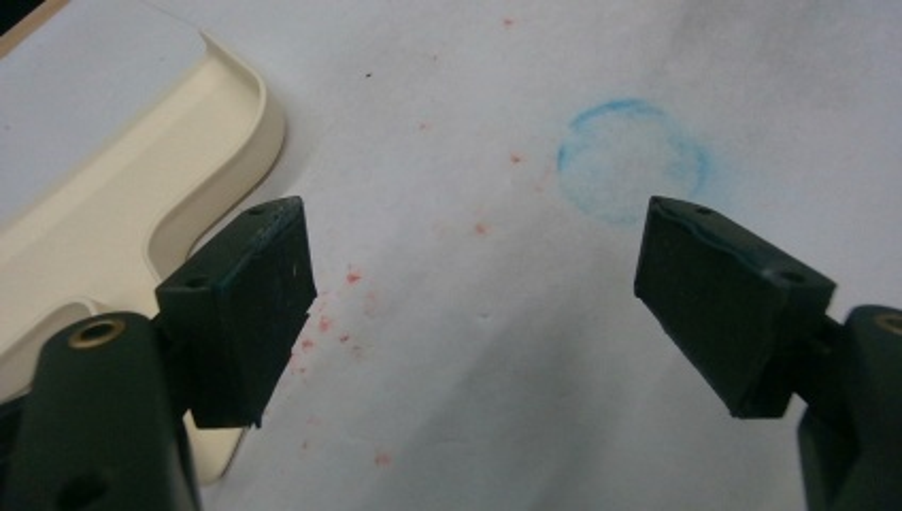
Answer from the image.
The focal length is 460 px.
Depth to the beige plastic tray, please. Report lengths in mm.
I'd say 201 mm.
